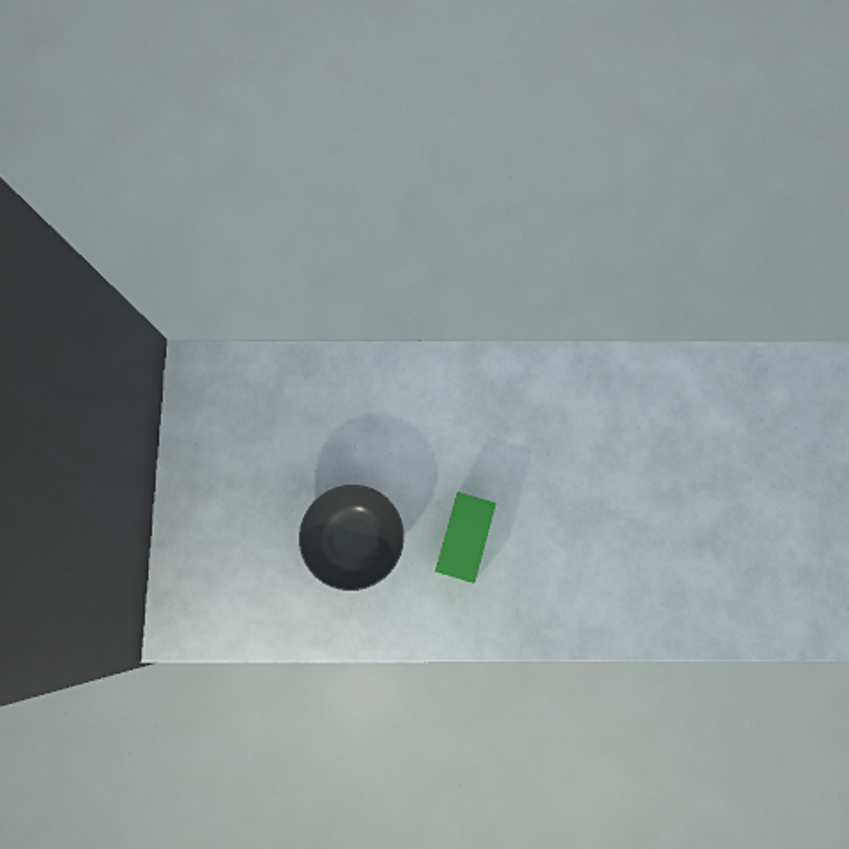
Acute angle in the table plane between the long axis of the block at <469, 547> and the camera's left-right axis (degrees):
74
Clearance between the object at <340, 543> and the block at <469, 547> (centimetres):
5.7
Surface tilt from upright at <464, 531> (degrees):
90
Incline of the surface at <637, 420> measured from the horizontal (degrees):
0
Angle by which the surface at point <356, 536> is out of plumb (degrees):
90
